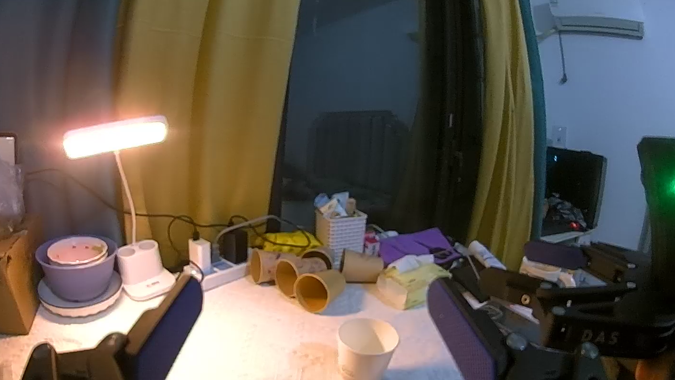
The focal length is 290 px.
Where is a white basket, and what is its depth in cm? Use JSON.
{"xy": [340, 233], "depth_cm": 67.7}
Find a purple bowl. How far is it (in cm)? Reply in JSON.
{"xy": [82, 282], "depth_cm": 35.0}
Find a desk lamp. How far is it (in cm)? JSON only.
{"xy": [146, 278], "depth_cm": 48.8}
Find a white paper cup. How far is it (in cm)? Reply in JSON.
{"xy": [369, 342], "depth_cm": 33.7}
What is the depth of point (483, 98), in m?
1.04
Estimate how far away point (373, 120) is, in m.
1.06
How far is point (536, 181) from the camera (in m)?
0.99
